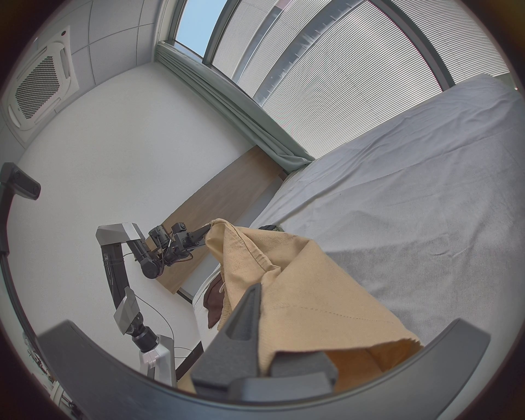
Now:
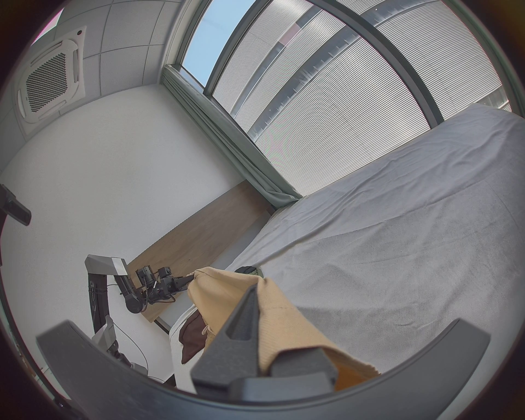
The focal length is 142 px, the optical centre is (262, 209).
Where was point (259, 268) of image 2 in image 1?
[279, 226]
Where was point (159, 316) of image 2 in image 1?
[181, 286]
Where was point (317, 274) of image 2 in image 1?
[342, 221]
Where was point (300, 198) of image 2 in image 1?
[313, 160]
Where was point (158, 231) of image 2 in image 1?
[173, 203]
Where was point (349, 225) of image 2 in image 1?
[368, 175]
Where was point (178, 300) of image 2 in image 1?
[199, 269]
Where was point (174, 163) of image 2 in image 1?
[181, 136]
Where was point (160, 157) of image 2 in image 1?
[166, 131]
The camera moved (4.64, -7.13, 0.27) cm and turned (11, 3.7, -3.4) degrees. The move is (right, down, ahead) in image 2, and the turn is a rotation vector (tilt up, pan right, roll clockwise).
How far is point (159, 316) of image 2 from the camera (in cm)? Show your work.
In image 1: (181, 286)
Lens distortion: too large to triangulate
Depth by eye ≈ 67.8 cm
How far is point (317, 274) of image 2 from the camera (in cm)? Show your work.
In image 1: (342, 221)
Lens distortion: too large to triangulate
Depth by eye ≈ 38.9 cm
